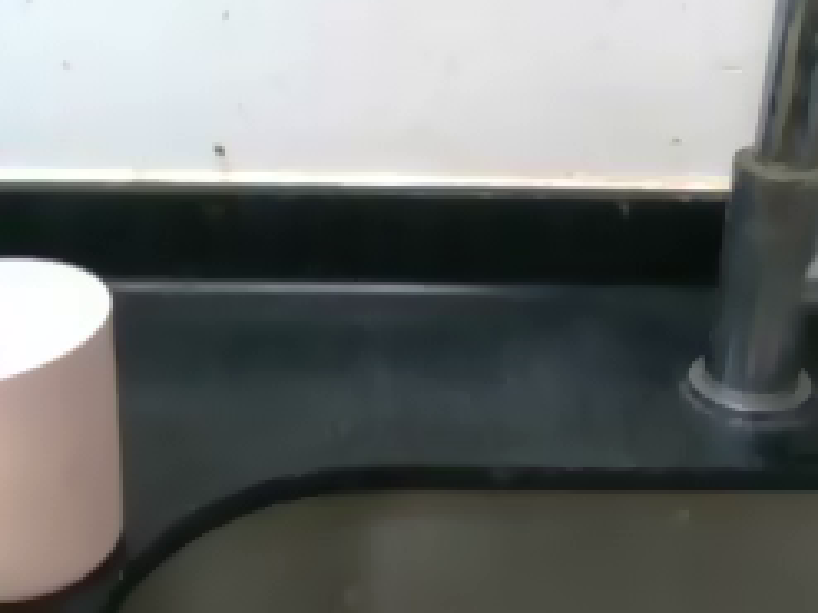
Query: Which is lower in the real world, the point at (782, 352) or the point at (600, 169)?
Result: The point at (782, 352).
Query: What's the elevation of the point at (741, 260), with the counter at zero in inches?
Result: Approx. 2.4 in.
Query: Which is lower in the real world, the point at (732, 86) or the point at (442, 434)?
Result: The point at (442, 434).
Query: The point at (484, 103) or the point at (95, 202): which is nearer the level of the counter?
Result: The point at (95, 202).
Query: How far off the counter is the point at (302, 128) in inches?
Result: Approx. 2.8 in.
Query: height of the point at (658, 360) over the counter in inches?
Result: Approx. 0.0 in.
